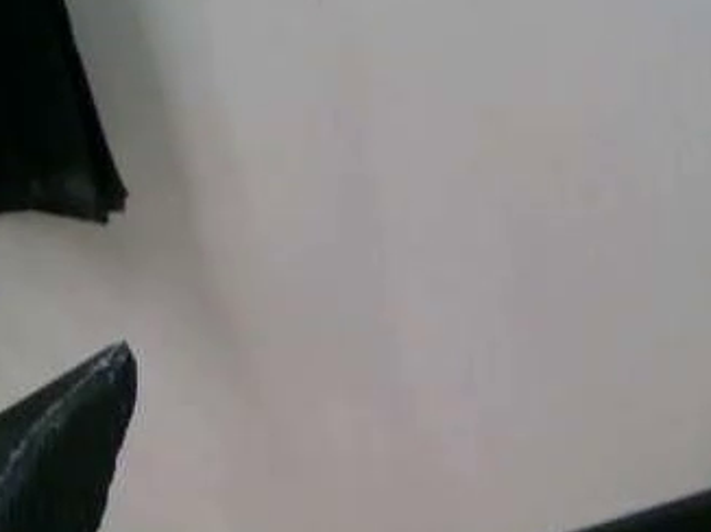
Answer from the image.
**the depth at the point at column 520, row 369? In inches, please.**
The depth is 21.0 inches.

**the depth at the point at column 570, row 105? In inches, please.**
The depth is 18.3 inches.

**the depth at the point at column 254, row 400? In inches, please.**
The depth is 21.8 inches.

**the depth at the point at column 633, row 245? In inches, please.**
The depth is 19.5 inches.

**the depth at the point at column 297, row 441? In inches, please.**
The depth is 22.2 inches.

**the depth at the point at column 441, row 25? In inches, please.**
The depth is 17.8 inches.

